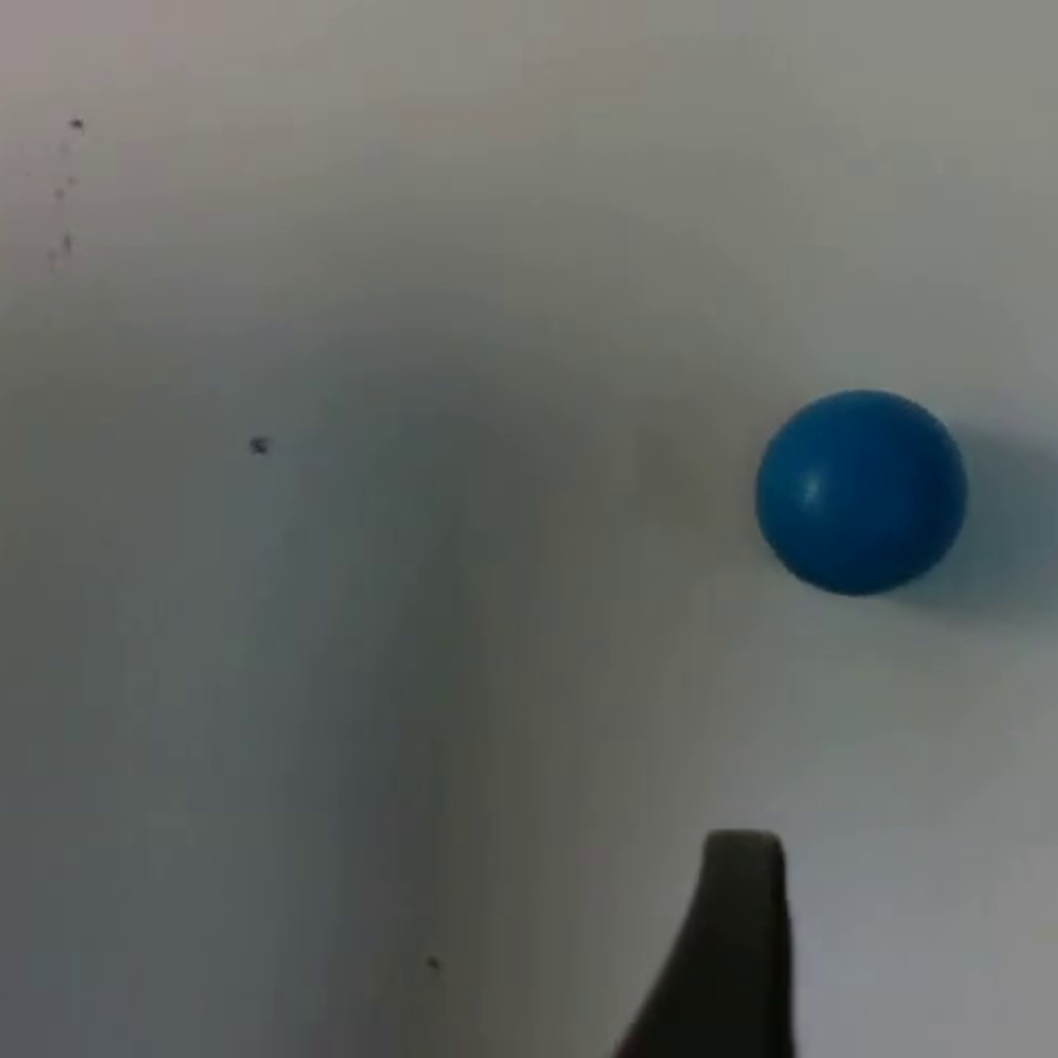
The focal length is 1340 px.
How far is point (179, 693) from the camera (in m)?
0.30
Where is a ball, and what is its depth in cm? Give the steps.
Pixel: (858, 492)
Endpoints: (754, 493), (966, 493)
Size in pixels = 966 − 754 = 212 px
True size ≈ 4.3 cm
Distance = focal length × true size / size in pixels = 1340 × 4.3 / 212 = 27.2 cm
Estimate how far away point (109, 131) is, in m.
0.32
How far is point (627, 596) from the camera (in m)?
0.31
